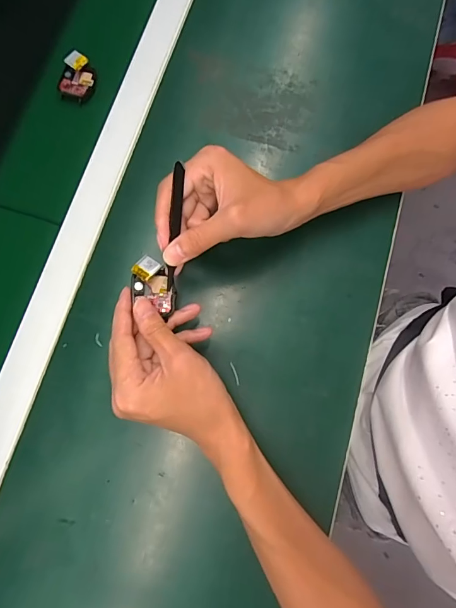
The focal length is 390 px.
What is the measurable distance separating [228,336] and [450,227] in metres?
1.103

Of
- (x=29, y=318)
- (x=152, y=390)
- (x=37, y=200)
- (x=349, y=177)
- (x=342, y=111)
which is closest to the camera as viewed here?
(x=152, y=390)

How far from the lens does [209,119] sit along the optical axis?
0.424m

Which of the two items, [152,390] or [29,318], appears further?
[29,318]

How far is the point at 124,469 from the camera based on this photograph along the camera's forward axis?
359 millimetres

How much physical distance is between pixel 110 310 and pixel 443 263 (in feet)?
3.659

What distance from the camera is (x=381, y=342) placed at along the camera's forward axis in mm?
525

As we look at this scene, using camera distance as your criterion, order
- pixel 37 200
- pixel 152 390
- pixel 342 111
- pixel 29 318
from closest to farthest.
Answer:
pixel 152 390 → pixel 29 318 → pixel 342 111 → pixel 37 200

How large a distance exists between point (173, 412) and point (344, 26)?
489 mm

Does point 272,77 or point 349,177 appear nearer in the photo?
point 349,177

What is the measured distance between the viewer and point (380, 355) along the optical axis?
0.517 m

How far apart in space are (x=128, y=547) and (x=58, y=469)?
94 millimetres

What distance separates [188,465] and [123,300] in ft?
0.554

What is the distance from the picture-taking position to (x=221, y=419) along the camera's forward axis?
0.991 ft

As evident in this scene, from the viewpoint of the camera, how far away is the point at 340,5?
0.468 m

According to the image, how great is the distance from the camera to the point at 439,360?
387 mm

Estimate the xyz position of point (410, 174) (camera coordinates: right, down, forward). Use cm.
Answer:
(17.9, -12.7, 37.9)

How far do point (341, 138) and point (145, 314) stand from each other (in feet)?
0.999

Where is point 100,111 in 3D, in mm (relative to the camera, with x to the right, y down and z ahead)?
(-151, -228, 440)

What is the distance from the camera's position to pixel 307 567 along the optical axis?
300mm

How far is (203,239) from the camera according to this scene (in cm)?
30.5

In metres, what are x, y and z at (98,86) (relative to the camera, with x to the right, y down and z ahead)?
(-0.150, -0.251, 0.428)
